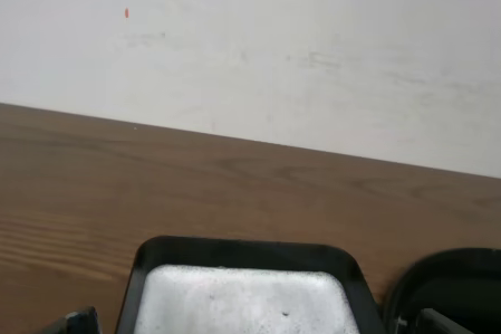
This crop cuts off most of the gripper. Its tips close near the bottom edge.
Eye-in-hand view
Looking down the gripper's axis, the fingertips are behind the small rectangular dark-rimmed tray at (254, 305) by 0.156 metres.
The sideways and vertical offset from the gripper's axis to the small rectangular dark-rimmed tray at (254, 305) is 0.002 metres left and 0.135 metres down.
